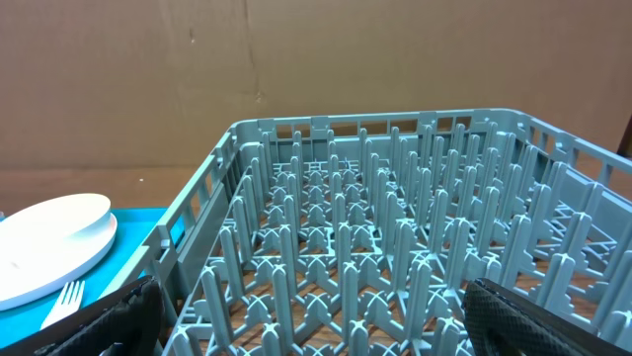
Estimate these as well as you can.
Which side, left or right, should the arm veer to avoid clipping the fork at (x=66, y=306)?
right
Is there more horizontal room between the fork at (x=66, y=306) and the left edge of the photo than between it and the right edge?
no
